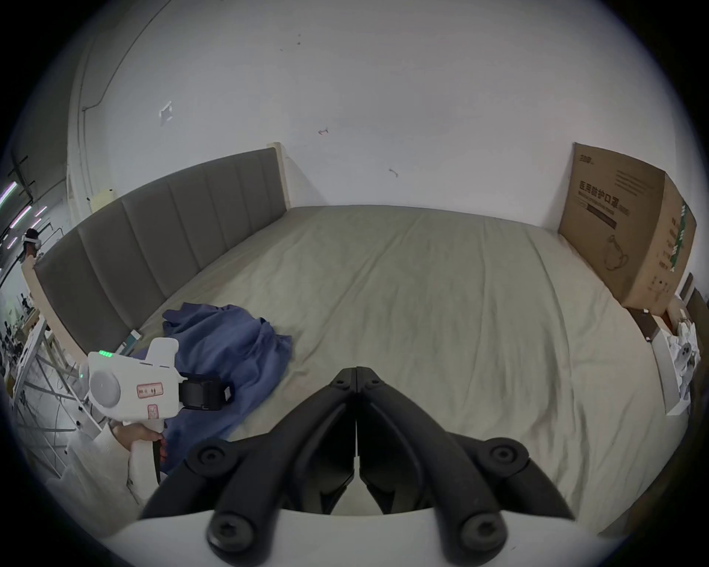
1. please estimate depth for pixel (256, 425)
0.229 meters
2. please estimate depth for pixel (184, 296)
0.487 meters
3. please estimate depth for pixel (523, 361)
0.266 meters
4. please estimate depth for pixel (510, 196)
0.754 meters
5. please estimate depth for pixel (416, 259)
0.541 meters
